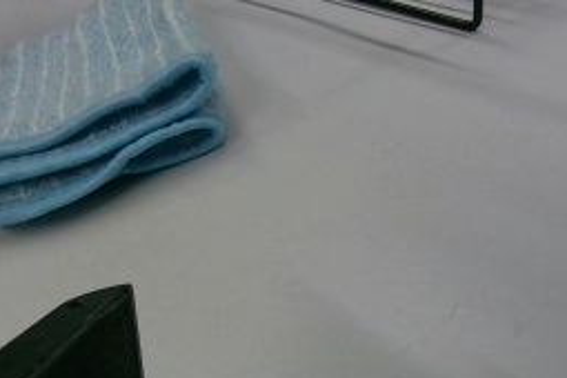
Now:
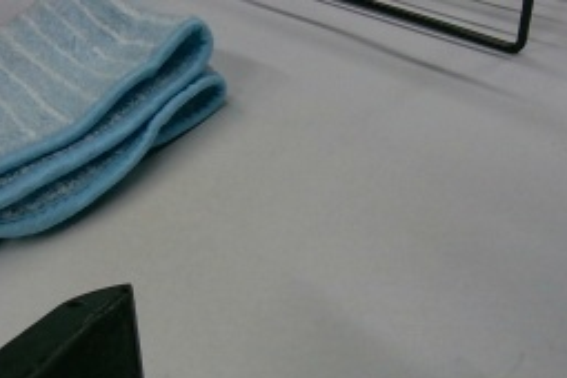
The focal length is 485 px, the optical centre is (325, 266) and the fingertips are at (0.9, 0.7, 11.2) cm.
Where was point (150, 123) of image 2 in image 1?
[118, 152]
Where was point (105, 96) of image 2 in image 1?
[84, 114]
